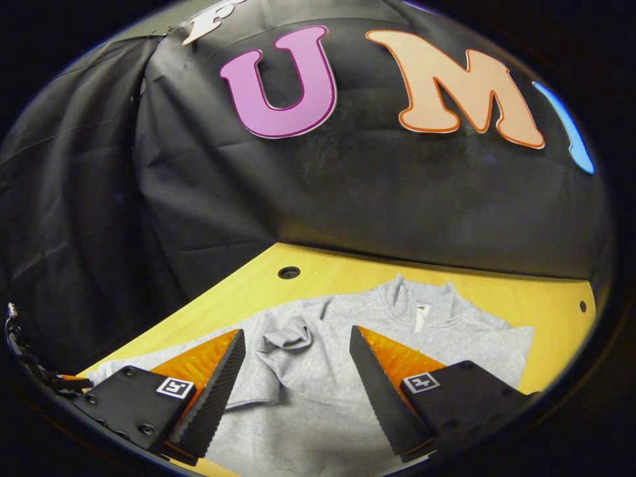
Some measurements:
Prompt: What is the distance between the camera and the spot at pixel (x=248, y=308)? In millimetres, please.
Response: 367 mm or so.

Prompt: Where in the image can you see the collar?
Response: (x=423, y=295)

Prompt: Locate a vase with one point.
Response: I can't see the vase here.

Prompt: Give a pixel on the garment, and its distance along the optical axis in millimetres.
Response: (x=309, y=397), 186 mm

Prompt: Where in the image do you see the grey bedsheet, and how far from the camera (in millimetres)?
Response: I don't see the grey bedsheet anywhere in the frame.

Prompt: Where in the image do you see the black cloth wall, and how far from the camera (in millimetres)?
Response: (x=269, y=192), 497 mm

